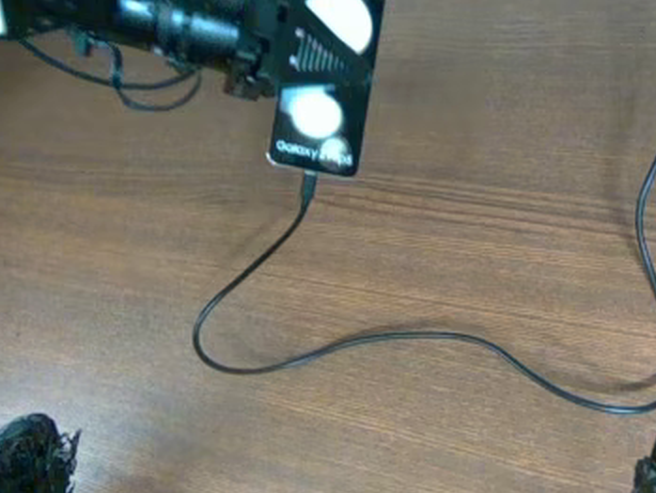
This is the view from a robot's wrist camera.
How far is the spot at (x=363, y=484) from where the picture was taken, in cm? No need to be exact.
44
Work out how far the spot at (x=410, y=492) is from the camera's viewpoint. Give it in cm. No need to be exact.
43
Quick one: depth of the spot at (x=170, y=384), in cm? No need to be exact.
53
